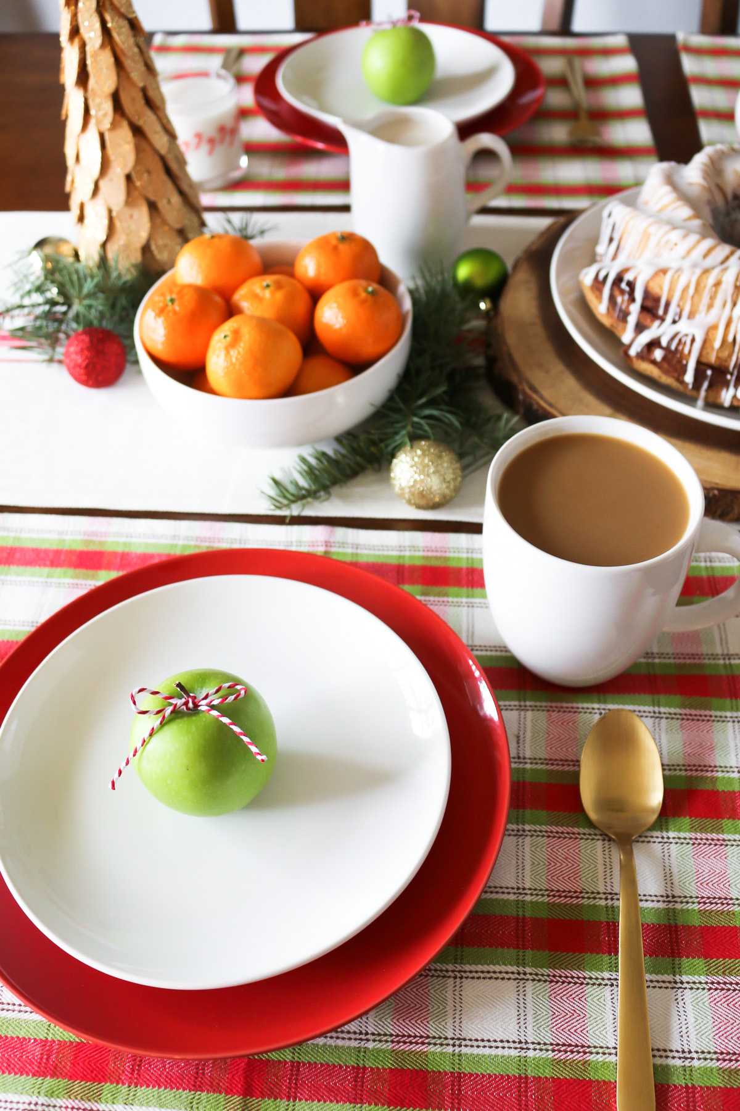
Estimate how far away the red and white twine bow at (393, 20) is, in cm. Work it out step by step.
Opposite edges: (359, 25), (420, 14)
Actual size: about 8.8 cm
Size in the image = sqrt((420 - 359)^2 + (25 - 14)^2) = 62 px
Focal length: about 820 px
Distance from the camera = focal length * actual size / size in the image = 820 * 8.8 / 62 = 116.4 cm
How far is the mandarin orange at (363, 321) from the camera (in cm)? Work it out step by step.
Opposite edges: (313, 321), (402, 321)
Actual size: about 8.1 cm
Size in the image = 402 - 313 = 89 px
Distance from the camera = focal length * actual size / size in the image = 820 * 8.1 / 89 = 74.6 cm
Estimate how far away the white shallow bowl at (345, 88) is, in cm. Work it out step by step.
Opposite edges: (275, 78), (516, 75)
Actual size: about 35.5 cm
Size in the image = sqrt((516 - 275)^2 + (78 - 75)^2) = 241 px
Distance from the camera = focal length * actual size / size in the image = 820 * 35.5 / 241 = 120.8 cm
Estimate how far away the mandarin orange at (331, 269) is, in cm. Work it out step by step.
Opposite edges: (294, 275), (376, 251)
Actual size: about 8.2 cm
Size in the image = sqrt((376 - 294)^2 + (275 - 251)^2) = 85 px
Distance from the camera = focal length * actual size / size in the image = 820 * 8.2 / 85 = 79.1 cm
